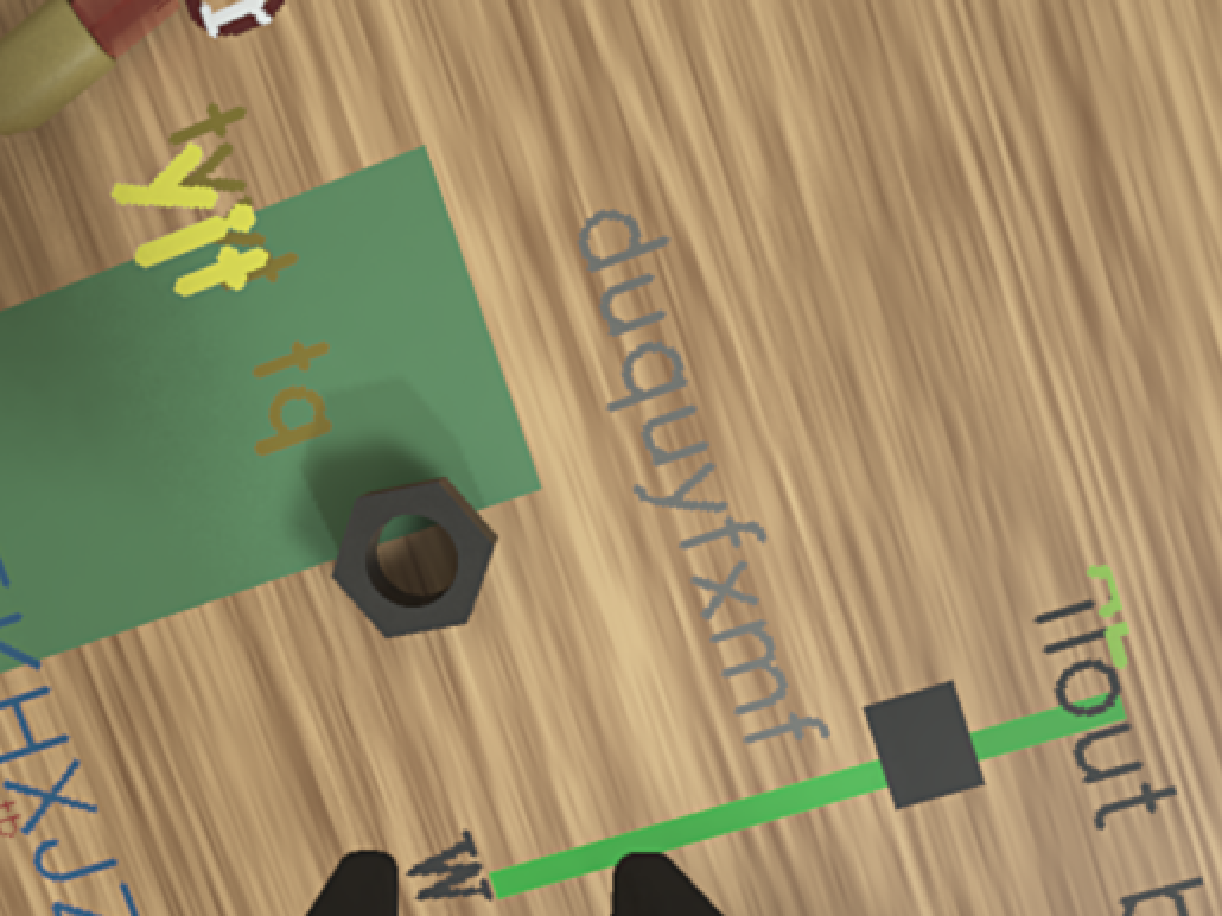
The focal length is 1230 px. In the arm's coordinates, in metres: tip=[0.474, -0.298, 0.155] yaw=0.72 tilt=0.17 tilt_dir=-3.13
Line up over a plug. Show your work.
Plug: pixel (58, 58)
Spot straight below the gripper: (536, 681)
Offset right in the picture: about -0.085 m
Offset up in the picture: about 0.109 m
Picture right, in the arm's axes = (cos(yaw), sin(yaw)) = (cos(0.72), sin(0.72)) = (0.752, 0.659)
Picture up, in the arm's axes = (-sin(yaw), cos(yaw)) = (-0.659, 0.752)
Move = offset right * picture right + offset up * picture up = -0.085 * (0.752, 0.659) + 0.109 * (-0.659, 0.752) = (-0.136, 0.026) m
Goal = tip + move = (0.474, -0.298) + (-0.136, 0.026) = (0.338, -0.272) m
Distance to move = sqrt((-0.136)^2 + 0.026^2) = 0.138 m
Already lined up (within 0.02 m)? 0.138 >= 0.02, so no
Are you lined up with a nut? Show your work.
Nut: pixel (371, 577)
Spot straight below the gripper: (536, 681)
Offset right in the picture: about -0.030 m
Offset up in the picture: about 0.021 m
Picture right, in the arm's axes = (cos(yaw), sin(yaw)) = (cos(0.72), sin(0.72)) = (0.752, 0.659)
Picture up, in the arm's axes = (-sin(yaw), cos(yaw)) = (-0.659, 0.752)
Move = offset right * picture right + offset up * picture up = -0.030 * (0.752, 0.659) + 0.021 * (-0.659, 0.752) = (-0.036, -0.004) m
Goal = tip + move = (0.474, -0.298) + (-0.036, -0.004) = (0.438, -0.302) m
Distance to move = sqrt((-0.036)^2 + (-0.004)^2) = 0.036 m
Lined up (within 0.02 m)? 0.036 >= 0.02, so no
